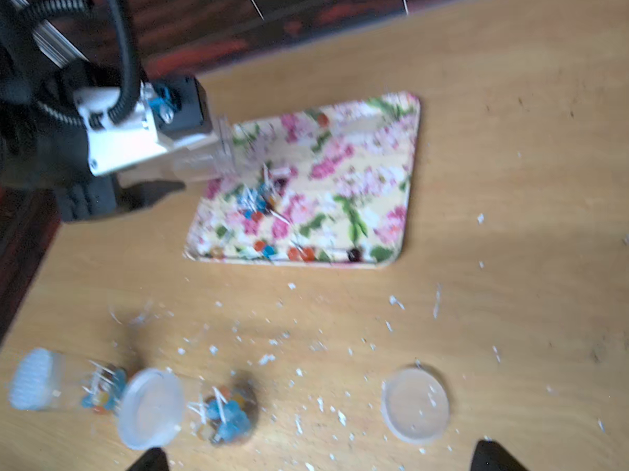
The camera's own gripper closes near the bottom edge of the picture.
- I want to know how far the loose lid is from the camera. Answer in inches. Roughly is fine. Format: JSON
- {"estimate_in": 12}
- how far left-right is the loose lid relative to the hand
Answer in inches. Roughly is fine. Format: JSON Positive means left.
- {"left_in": -3}
